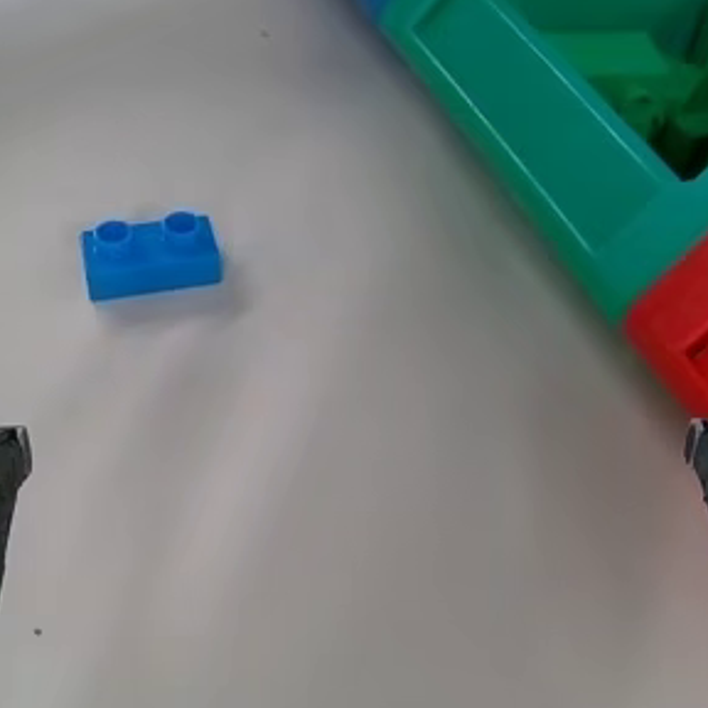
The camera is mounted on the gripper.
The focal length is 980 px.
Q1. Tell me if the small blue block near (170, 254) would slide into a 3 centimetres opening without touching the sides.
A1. Yep

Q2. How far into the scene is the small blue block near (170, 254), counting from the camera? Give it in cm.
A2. About 23 centimetres

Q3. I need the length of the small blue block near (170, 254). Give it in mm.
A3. About 32 millimetres

